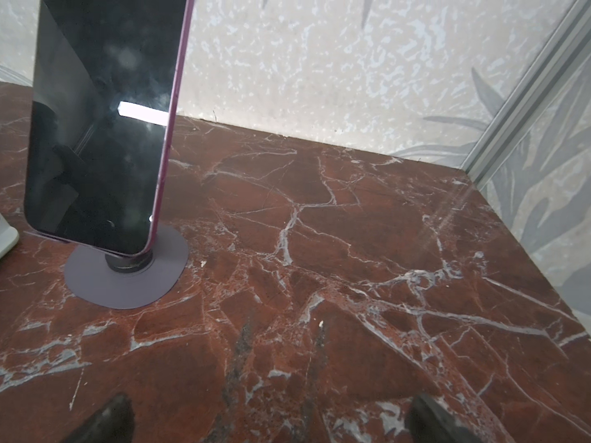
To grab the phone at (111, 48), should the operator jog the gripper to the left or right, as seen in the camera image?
Left.
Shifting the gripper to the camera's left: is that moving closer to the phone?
Yes.
